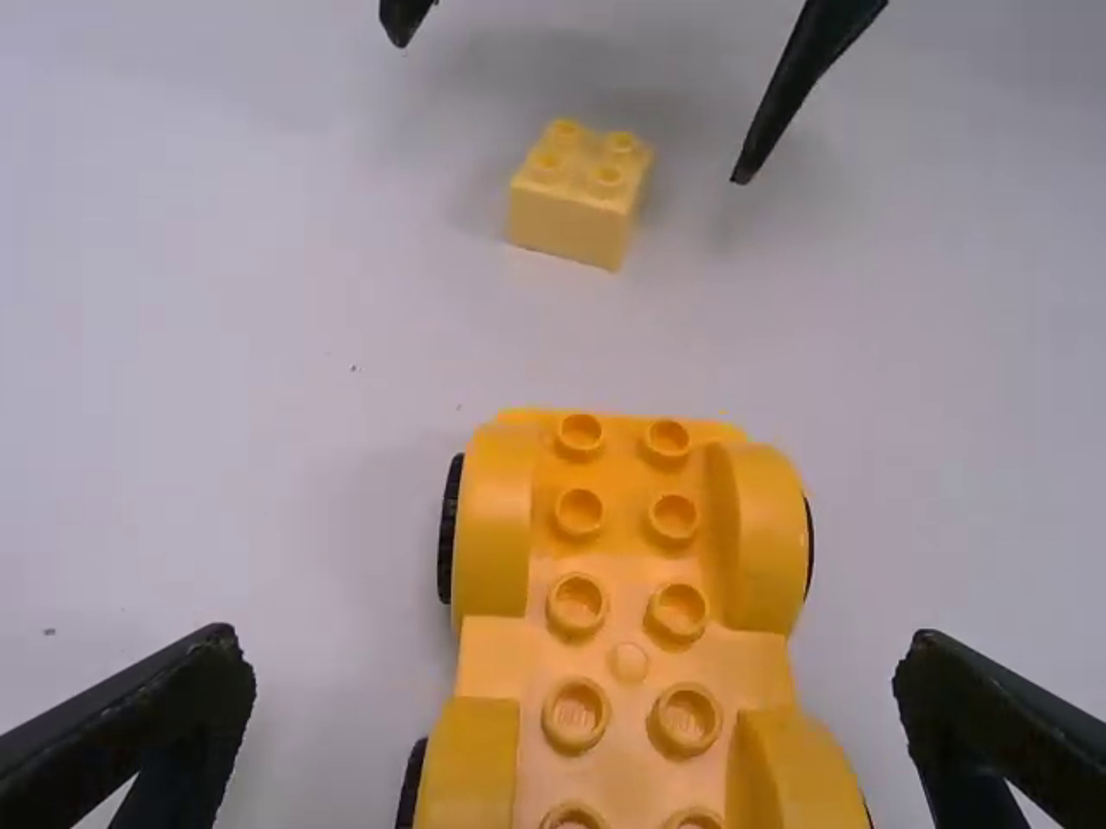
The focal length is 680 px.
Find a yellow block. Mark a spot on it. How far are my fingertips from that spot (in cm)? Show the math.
Where the fingertips would meet: at (571, 665), depth ≈ 9.5 cm
Yellow block: at (579, 194), depth ≈ 17.1 cm
Ahead = object depth − fingertip depth = 17.1 − 9.5 = 7.6 cm
Right of the fingertips ≈ 0.3 cm
Down from the fingertips ≈ -9.2 cm
Total distance = √(ahead² + right² + down²) = √(7.6² + 0.3² + (-9.2)²) = 11.9 cm
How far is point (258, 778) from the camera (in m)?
0.106
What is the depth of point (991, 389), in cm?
17.1
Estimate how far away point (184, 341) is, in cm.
15.7
